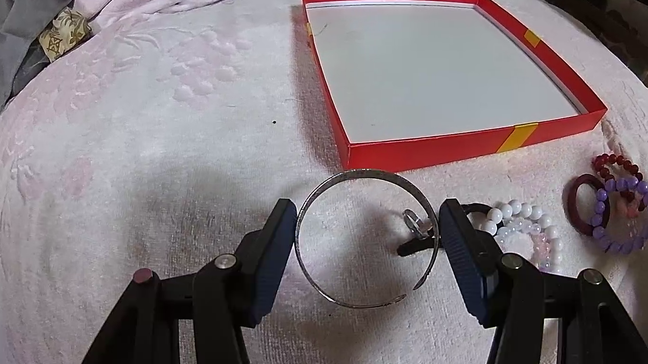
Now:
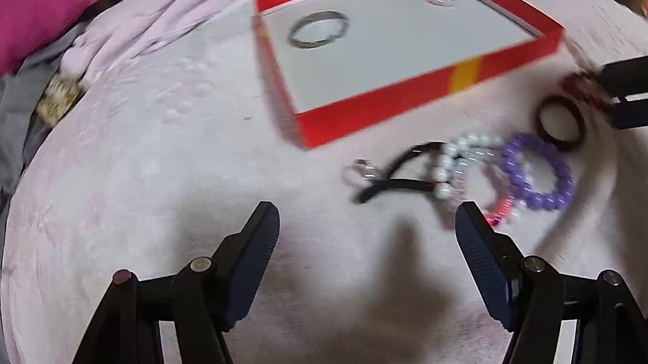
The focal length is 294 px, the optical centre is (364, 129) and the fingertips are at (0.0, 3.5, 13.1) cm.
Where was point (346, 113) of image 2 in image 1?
[401, 154]
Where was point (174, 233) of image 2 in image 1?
[170, 240]
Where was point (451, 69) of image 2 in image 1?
[508, 130]
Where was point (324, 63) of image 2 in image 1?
[370, 83]
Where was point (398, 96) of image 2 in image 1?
[453, 146]
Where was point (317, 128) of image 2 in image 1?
[366, 162]
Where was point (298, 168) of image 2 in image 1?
[330, 198]
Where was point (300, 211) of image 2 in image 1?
[328, 249]
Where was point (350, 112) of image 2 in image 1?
[405, 153]
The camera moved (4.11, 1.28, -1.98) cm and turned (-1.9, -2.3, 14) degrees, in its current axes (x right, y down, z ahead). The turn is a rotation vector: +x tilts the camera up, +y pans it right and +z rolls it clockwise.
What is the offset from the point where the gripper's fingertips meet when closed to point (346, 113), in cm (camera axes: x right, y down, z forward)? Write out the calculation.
In image 1: (401, 154)
Lens distortion: small
Corrected for the turn = (401, 154) rotated by (1.9, 2.3, -14) degrees = (417, 133)
Shift in x = 417 - 346 = 71 px
Pixels from centre = 417 - 364 = 53 px
Depth = (focal length * move right - pixels from centre * move ahead) / shift = (294 * 4.11 - 53 * (-1.98)) / 71 = (1208.34 - (-104.94)) / 71 = 1313.28 / 71 = 18.5 cm
Right of the camera = (x - centre x) * depth / focal length = (346 - 364) * 18.5 / 294 = -1.1 cm
Down from the camera = (y - centre y) * depth / focal length = (113 - 129) * 18.5 / 294 = -1.0 cm
Offset = (right, down, depth) - fingertips = (-1.1, -1.0, 18.5) - (0.0, 3.5, 13.1) = (-1.1, -4.5, 5.4) cm
If I closed now, would that point be between the fingertips? no
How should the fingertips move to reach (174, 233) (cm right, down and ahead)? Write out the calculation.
In image 1: (170, 240)
Lens distortion: too large to triangulate
Depth by eye: about 16.1 cm
Right of the camera: about -13.0 cm
Down from the camera: about 7.1 cm
Offset = (right, down, depth) - fingertips = (-13.0, 7.1, 16.1) - (0.0, 3.5, 13.1) = (-13.0, 3.6, 3.0) cm
If I closed now, would that point be between the fingertips? no
